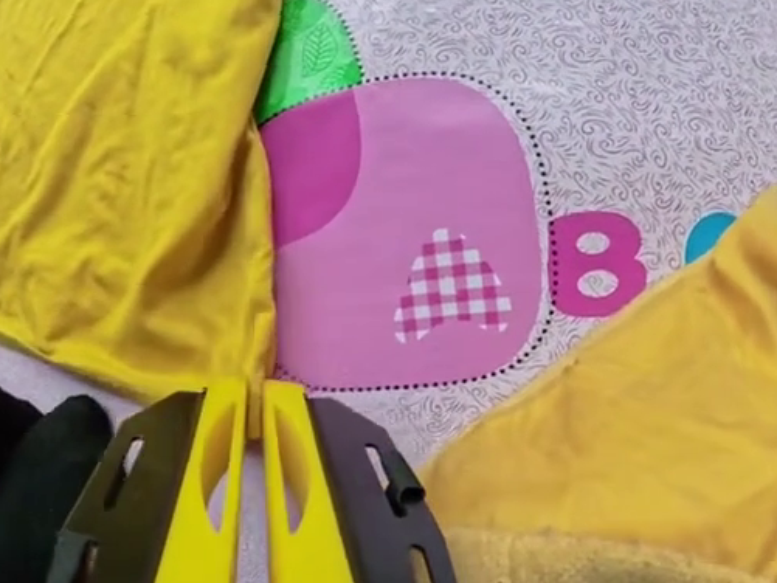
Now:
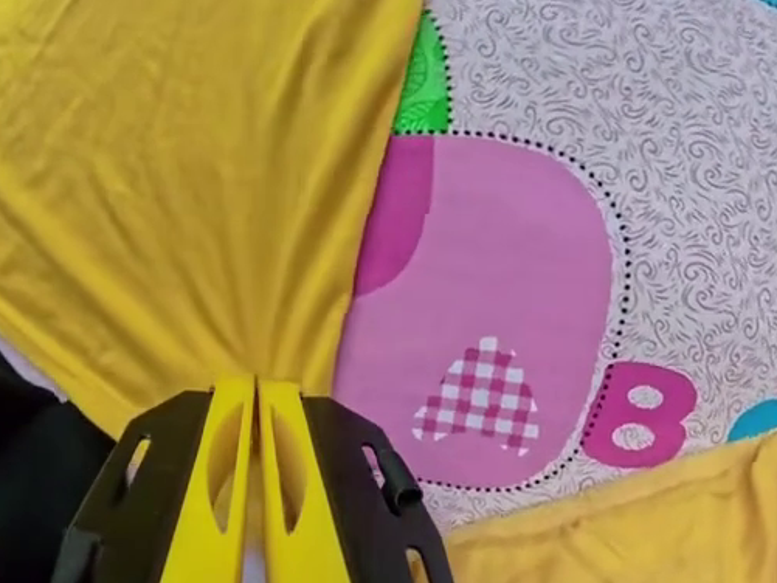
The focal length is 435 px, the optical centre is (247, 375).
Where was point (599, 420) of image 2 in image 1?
[561, 277]
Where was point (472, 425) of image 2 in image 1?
[448, 314]
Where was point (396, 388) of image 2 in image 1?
[369, 299]
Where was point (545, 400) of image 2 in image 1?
[505, 272]
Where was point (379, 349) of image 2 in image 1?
[348, 269]
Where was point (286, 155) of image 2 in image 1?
[240, 132]
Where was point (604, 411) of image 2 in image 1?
[561, 267]
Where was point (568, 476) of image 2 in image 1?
[553, 340]
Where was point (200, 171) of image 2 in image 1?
[172, 164]
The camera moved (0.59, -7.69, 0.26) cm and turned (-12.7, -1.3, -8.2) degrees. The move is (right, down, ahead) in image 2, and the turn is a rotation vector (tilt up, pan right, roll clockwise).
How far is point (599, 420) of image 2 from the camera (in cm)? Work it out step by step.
Same point in image 1: (561, 277)
Lens distortion: too large to triangulate
Estimated depth ≈ 14.6 cm
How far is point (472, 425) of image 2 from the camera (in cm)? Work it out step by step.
Same point in image 1: (448, 314)
Lens distortion: too large to triangulate
Estimated depth ≈ 17.5 cm
